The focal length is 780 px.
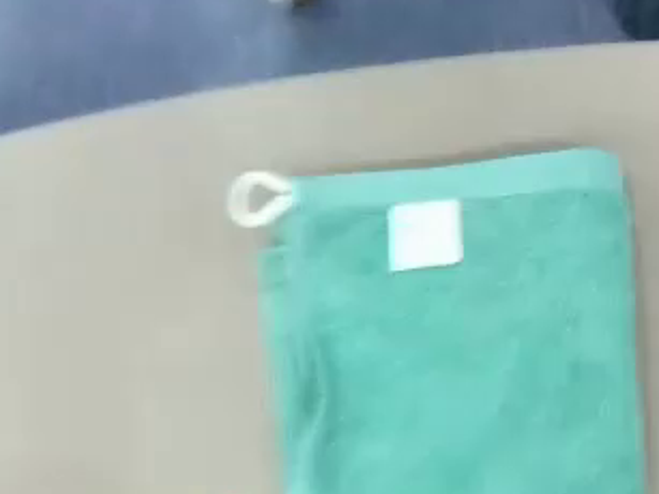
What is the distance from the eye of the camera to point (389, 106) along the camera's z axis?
0.40 m

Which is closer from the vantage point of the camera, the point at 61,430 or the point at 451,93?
the point at 451,93

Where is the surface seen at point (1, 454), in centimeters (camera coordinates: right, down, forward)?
(-20.8, 12.3, 44.6)

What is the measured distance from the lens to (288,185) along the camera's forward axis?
0.39m

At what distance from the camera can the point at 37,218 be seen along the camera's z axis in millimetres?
456

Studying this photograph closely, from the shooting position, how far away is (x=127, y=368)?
425 millimetres

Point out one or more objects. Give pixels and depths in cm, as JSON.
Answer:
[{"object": "towel", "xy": [462, 361], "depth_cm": 34.7}]

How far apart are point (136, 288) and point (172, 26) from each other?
119.2cm

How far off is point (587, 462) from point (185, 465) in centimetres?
21.3

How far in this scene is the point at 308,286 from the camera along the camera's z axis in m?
0.38

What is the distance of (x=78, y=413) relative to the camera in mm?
432

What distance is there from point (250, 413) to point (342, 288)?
0.286 ft

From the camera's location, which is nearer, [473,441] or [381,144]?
[473,441]

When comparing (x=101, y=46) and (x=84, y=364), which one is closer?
(x=84, y=364)

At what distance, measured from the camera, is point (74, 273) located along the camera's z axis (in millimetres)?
443

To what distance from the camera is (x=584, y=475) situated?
0.32 meters

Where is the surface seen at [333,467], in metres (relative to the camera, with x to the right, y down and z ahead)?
(0.001, 0.102, 0.353)

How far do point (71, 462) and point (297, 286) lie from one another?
0.18 m
